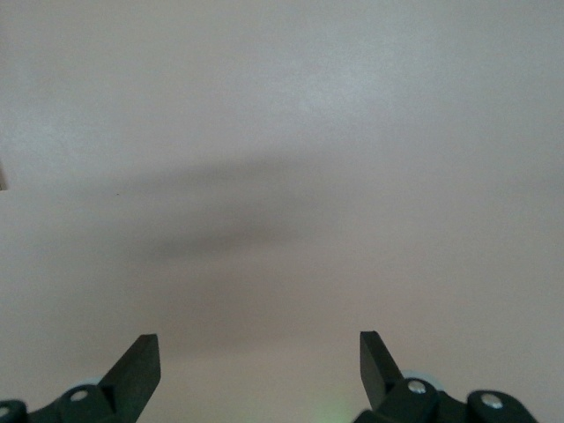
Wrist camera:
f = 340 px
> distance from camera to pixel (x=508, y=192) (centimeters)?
52.6 centimeters
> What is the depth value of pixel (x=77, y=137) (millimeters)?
521 millimeters
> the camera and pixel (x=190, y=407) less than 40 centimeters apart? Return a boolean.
false
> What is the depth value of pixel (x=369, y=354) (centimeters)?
13.2 centimeters
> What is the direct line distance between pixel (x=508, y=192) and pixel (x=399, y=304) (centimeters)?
24.9 centimeters
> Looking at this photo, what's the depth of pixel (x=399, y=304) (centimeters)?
58.2 centimeters
